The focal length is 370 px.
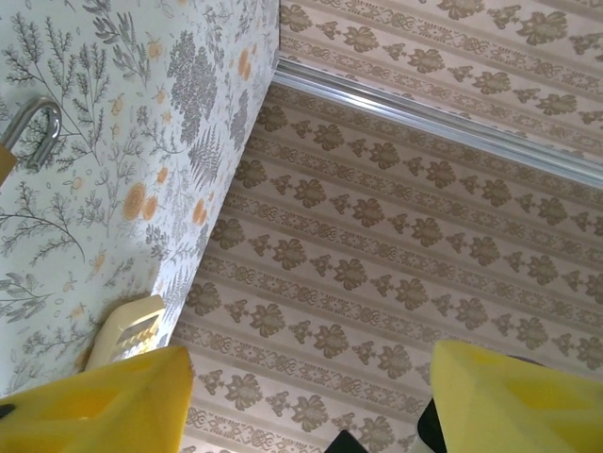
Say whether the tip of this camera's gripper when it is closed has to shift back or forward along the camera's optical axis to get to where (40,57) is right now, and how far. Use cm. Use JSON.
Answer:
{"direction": "forward", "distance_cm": 10.7}

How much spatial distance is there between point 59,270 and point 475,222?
78.9 centimetres

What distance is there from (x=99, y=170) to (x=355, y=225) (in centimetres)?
58.0

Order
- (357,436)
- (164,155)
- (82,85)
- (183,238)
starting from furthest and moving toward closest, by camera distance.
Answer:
(357,436) → (183,238) → (164,155) → (82,85)

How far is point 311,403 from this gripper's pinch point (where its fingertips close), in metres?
0.691

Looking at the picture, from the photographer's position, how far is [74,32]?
21.9cm

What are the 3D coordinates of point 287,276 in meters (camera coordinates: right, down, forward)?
(-0.035, 0.103, 0.761)

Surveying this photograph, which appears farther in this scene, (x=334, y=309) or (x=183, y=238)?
(x=334, y=309)

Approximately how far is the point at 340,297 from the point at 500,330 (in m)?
0.349

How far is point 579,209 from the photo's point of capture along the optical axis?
846 millimetres

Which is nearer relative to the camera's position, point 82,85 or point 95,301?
point 82,85

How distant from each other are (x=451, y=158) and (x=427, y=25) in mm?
314

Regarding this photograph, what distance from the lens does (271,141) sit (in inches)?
32.60

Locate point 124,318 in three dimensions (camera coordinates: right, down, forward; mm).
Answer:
(-188, 95, 381)

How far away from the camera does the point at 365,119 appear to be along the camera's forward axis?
2.807 feet

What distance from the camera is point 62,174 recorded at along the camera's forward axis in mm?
249

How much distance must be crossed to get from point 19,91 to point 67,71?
37 millimetres

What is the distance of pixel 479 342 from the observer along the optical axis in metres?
0.762

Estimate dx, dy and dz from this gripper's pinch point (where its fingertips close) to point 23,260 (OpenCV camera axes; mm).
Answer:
(-187, -12, 145)

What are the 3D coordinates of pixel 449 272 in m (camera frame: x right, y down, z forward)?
(0.314, 0.097, 0.791)

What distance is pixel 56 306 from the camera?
0.952ft

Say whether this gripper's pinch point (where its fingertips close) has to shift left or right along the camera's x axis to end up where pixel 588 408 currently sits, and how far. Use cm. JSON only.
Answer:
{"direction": "right", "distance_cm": 4.5}

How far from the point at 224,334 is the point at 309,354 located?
17.3 centimetres

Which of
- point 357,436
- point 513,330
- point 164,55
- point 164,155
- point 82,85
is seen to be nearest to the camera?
point 82,85

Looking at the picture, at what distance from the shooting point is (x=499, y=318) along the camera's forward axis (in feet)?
2.548

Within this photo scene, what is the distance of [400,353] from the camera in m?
0.746
